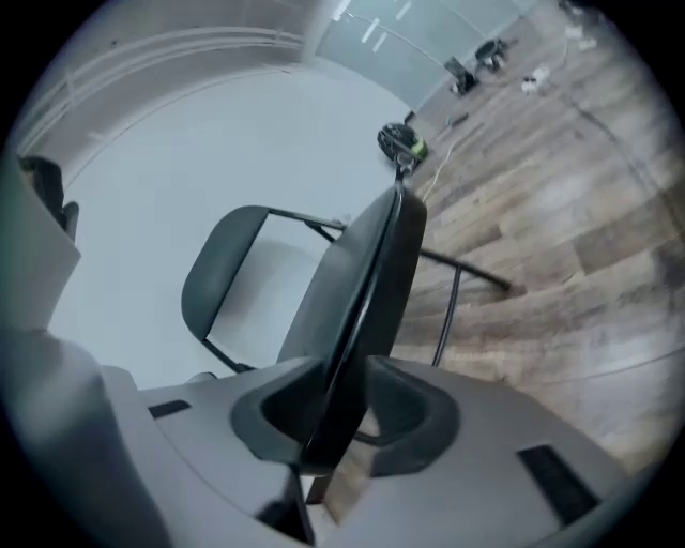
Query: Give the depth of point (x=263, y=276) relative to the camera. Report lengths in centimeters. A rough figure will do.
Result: It's about 55 cm away.
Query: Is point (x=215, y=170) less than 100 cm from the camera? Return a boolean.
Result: true
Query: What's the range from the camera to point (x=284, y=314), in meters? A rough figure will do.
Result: It's 0.55 m away.
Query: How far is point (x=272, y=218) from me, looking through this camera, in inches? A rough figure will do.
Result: 25 in or so.
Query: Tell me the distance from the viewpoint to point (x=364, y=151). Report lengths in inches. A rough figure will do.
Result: About 43 in.
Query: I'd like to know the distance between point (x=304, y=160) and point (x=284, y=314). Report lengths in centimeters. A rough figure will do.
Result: roughly 83 cm
